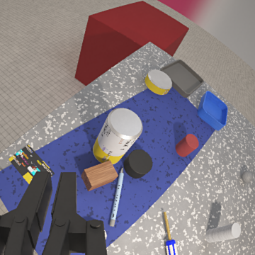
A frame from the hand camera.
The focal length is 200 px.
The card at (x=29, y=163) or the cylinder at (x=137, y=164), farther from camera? The cylinder is farther.
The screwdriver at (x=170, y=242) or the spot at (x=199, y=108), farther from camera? The spot at (x=199, y=108) is farther.
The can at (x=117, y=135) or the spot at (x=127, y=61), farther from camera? The spot at (x=127, y=61) is farther.
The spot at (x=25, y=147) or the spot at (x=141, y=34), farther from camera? The spot at (x=141, y=34) is farther.
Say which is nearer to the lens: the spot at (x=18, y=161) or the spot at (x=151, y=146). The spot at (x=18, y=161) is closer.
